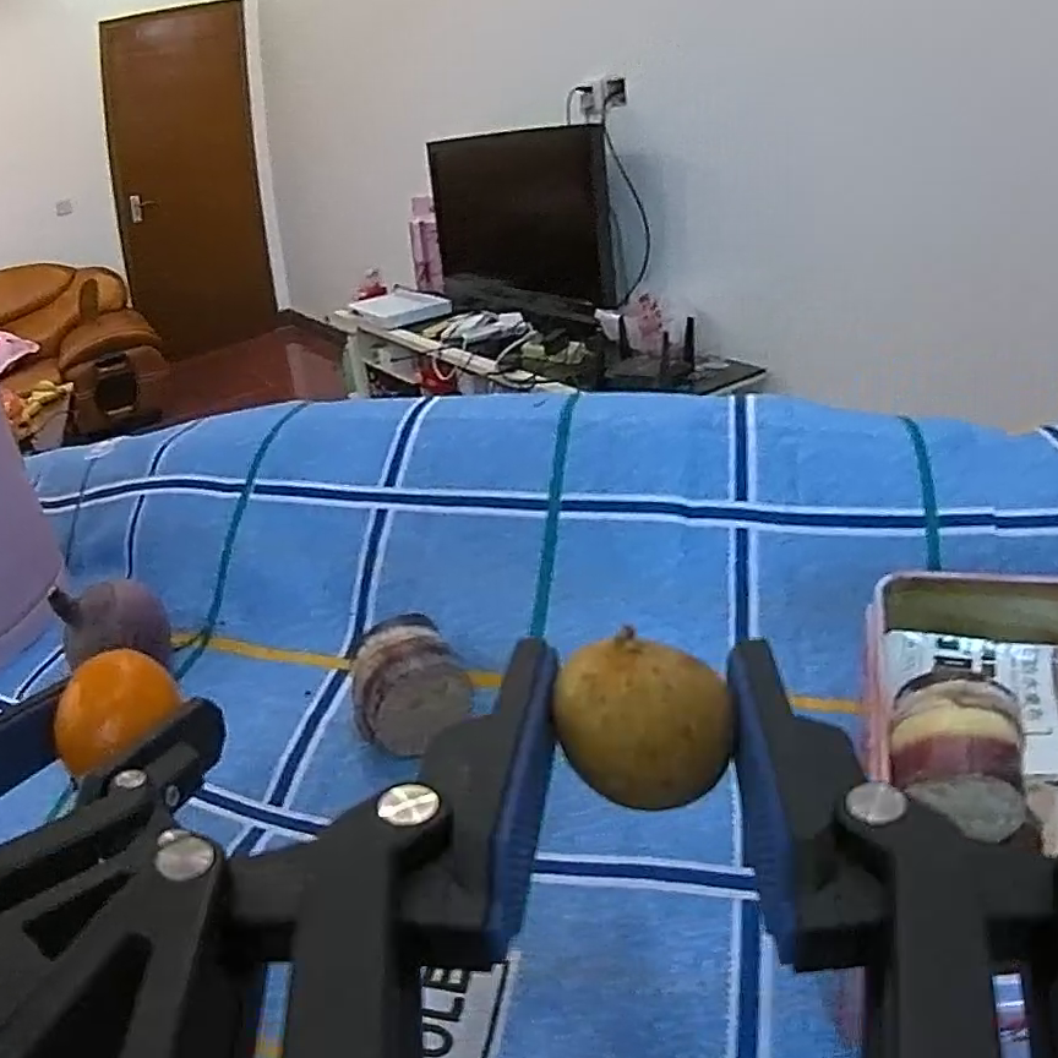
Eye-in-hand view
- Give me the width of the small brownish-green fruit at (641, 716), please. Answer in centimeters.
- 2.7 centimeters
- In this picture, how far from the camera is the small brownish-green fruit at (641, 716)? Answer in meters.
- 0.099 meters
